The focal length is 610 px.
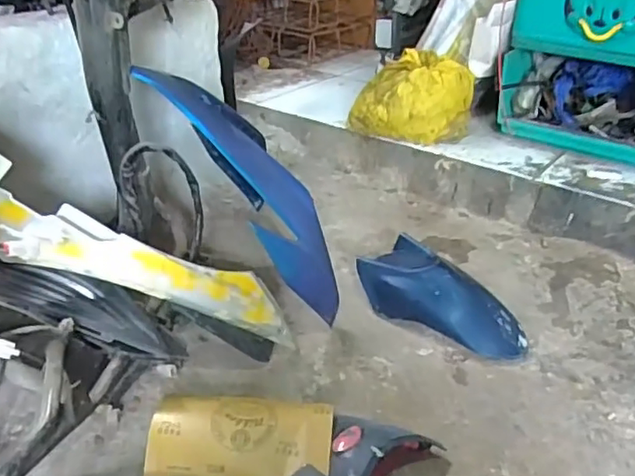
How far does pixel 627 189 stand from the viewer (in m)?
1.255

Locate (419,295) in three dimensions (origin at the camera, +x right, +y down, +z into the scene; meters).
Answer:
(0.172, 0.097, 1.021)

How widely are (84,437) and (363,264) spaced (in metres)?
0.537

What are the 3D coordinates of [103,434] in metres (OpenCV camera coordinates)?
(-0.300, 0.275, 0.851)

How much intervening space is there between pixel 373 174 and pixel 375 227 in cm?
24.8

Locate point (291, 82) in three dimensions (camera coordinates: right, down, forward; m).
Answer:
(-0.082, -0.490, 1.913)

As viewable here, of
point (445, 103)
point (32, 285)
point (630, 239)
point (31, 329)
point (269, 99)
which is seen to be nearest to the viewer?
point (31, 329)

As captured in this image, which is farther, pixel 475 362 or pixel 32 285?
pixel 475 362

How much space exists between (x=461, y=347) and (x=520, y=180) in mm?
479

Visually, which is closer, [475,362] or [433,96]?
[475,362]

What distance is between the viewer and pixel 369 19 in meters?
2.267

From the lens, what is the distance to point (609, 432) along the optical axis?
2.806 ft

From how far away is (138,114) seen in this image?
45.21 inches

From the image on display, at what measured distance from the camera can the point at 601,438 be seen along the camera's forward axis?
2.782 feet

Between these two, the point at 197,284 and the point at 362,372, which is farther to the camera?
the point at 362,372

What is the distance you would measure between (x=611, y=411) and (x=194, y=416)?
59.4 centimetres

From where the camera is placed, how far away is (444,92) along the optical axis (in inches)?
54.93

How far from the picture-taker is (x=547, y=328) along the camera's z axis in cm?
104.8

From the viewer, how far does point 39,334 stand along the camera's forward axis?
689mm

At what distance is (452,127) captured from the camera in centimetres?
144.1

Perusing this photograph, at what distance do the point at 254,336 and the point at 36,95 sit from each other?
52.6 cm

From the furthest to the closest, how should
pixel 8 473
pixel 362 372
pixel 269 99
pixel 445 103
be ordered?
pixel 269 99
pixel 445 103
pixel 362 372
pixel 8 473

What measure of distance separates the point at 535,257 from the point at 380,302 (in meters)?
0.382
